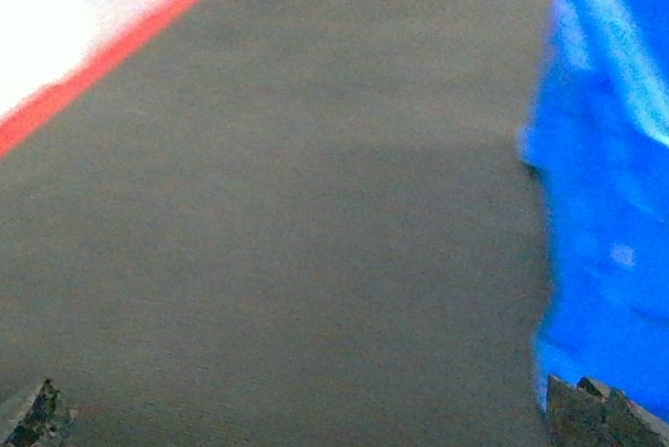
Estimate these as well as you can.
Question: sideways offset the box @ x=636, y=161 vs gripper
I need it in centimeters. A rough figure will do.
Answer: 13 cm to the right

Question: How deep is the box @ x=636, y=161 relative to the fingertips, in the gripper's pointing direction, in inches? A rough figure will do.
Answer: 5 in

